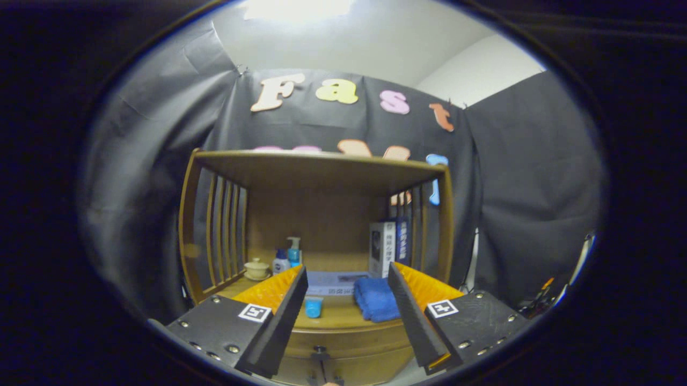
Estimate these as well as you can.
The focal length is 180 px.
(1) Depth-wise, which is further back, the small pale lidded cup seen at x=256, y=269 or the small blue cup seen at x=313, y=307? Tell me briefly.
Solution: The small pale lidded cup, by depth.
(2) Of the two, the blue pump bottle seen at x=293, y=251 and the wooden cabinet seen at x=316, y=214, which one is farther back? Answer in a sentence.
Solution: The wooden cabinet is further.
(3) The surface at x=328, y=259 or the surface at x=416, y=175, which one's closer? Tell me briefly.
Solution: The surface at x=416, y=175, I think.
